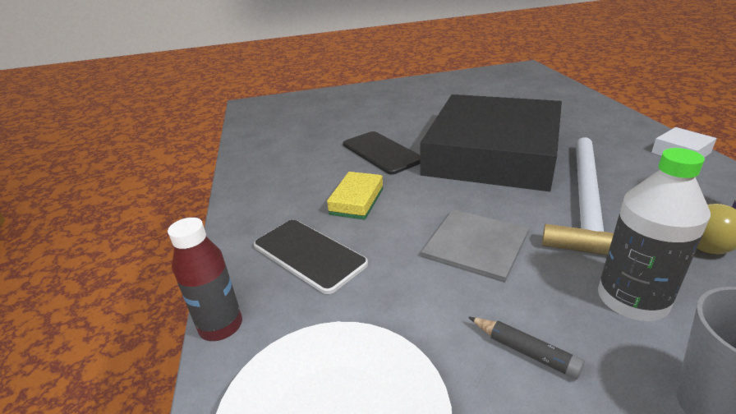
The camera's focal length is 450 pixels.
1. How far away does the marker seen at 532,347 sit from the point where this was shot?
Estimated at 0.404m.
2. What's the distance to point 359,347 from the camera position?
0.423m from the camera.
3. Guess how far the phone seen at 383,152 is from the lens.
Looks like 0.771m.
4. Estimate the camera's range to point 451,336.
I'd estimate 0.440m.
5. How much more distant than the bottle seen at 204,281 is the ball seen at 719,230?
0.067m more distance.
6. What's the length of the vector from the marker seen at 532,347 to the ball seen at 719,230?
I'd say 0.264m.
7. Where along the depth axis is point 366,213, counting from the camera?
That's 0.621m.
